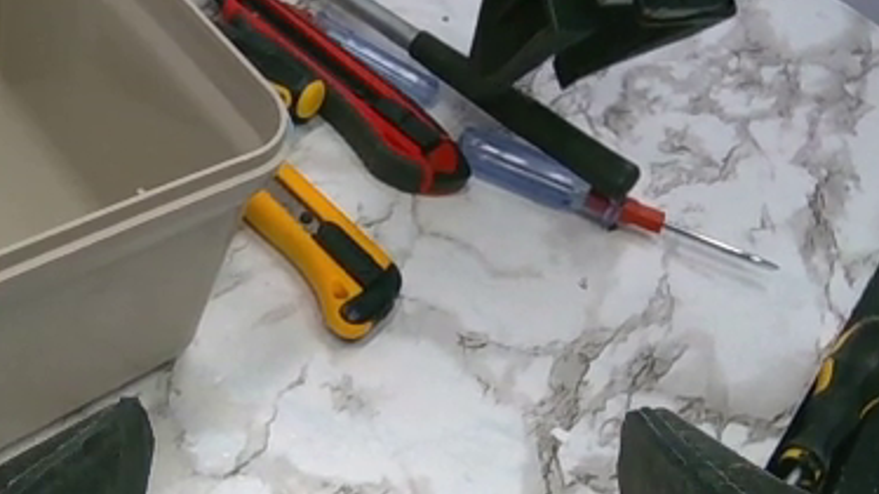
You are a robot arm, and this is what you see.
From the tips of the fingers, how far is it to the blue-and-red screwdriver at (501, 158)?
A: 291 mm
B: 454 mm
A
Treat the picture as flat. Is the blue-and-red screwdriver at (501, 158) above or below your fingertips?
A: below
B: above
B
